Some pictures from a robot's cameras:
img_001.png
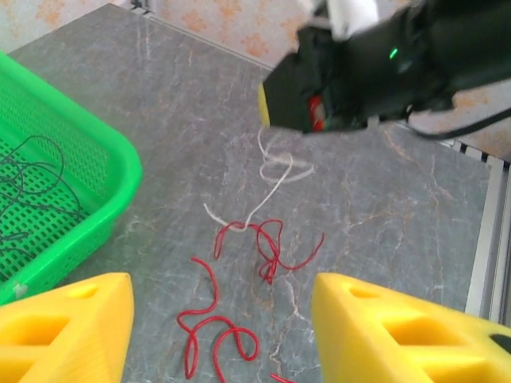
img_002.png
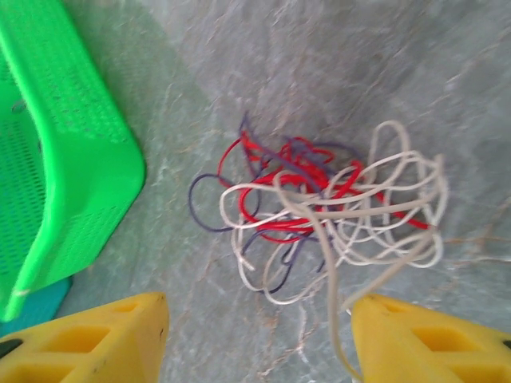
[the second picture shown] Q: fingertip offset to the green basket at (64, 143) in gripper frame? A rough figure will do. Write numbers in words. left fourteen centimetres, up one centimetre, forward fourteen centimetres
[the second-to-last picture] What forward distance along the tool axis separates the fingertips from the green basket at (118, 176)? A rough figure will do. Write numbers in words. twenty-five centimetres
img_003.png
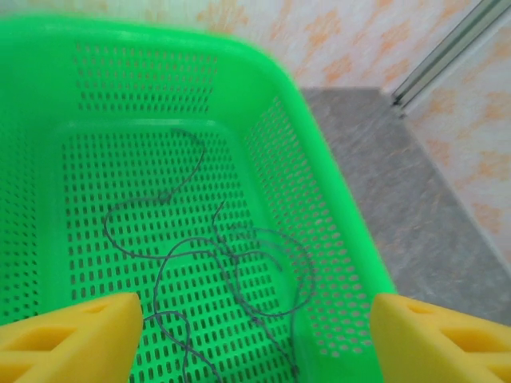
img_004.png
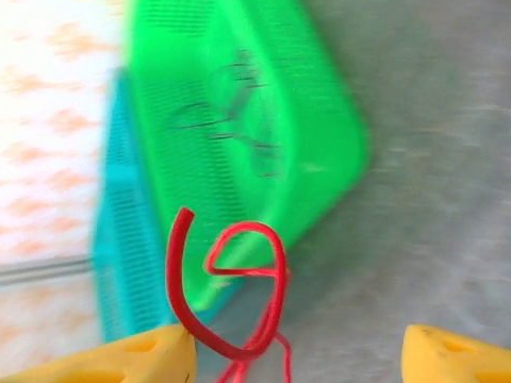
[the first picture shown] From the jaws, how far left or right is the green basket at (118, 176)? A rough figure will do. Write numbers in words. left ten centimetres
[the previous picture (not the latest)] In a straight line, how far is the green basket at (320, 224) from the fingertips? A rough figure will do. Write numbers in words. nineteen centimetres
